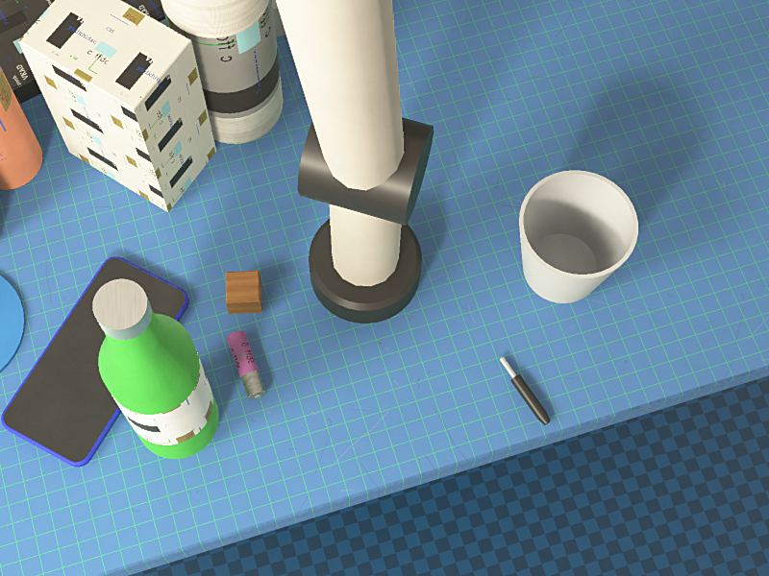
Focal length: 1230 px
Looking at the plug seen at column 527, row 394 and the bottle seen at column 154, row 372, the camera sits closer to the bottle.
The camera is separated from the box seen at column 123, row 94 by 80.9 centimetres.
In camera coordinates, the phone seen at column 70, row 377 has a depth of 89.3 centimetres.
The distance between the camera and point column 605, row 259 comes out to 92.0 centimetres.
